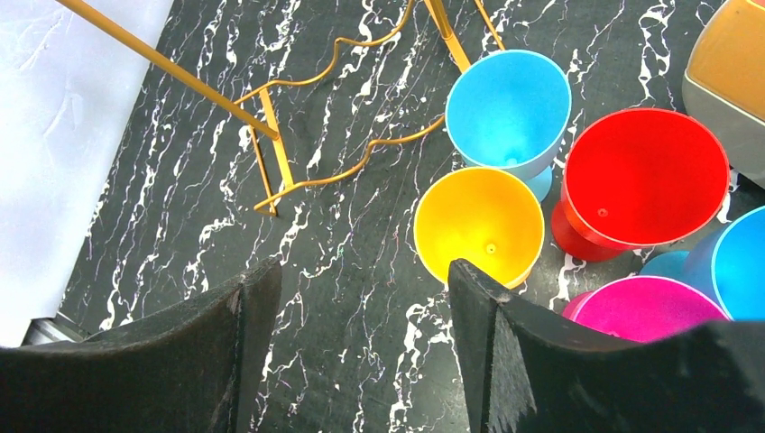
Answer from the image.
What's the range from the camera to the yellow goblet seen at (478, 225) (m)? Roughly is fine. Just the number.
0.33

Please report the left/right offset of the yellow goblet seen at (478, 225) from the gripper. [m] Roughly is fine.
right 0.09

